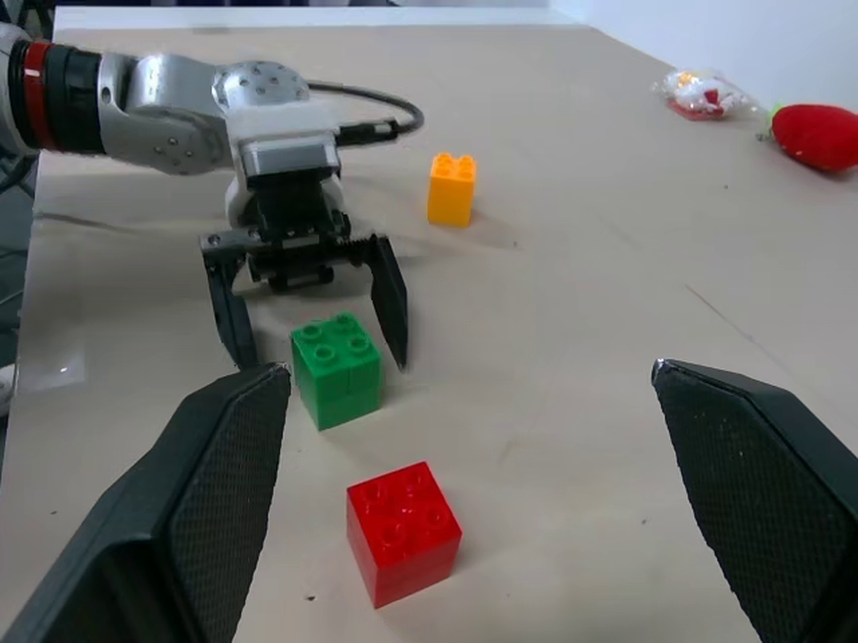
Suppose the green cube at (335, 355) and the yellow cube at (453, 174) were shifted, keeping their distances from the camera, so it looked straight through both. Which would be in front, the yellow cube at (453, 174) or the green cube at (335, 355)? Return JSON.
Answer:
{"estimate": "the green cube"}
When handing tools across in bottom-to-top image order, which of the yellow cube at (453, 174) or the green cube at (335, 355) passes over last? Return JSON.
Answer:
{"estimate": "the yellow cube"}
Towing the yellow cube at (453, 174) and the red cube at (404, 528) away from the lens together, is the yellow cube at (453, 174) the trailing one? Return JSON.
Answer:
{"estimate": "no"}
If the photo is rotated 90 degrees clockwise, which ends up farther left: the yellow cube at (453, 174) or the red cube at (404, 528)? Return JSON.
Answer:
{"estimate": "the red cube"}
